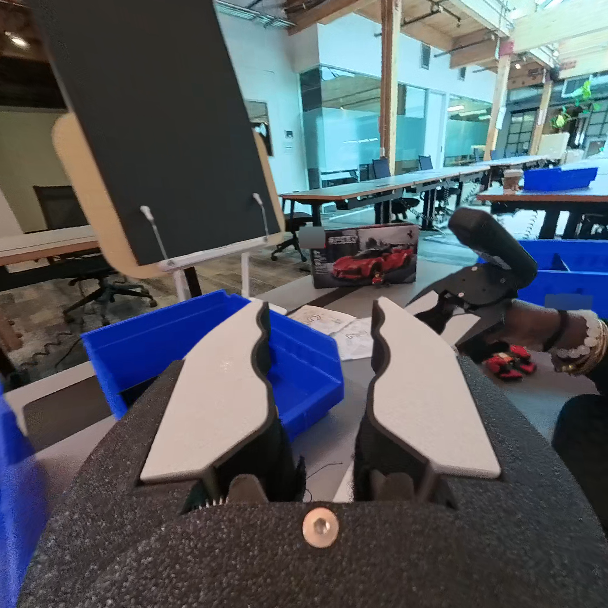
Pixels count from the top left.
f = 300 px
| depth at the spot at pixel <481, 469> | 5.7 cm |
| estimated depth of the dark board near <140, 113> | 49.3 cm |
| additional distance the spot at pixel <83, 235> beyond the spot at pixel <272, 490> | 137.4 cm |
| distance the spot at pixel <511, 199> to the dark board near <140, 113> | 176.1 cm |
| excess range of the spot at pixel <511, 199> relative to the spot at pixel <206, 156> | 100.8 cm |
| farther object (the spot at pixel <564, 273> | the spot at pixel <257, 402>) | the spot at pixel <564, 273> |
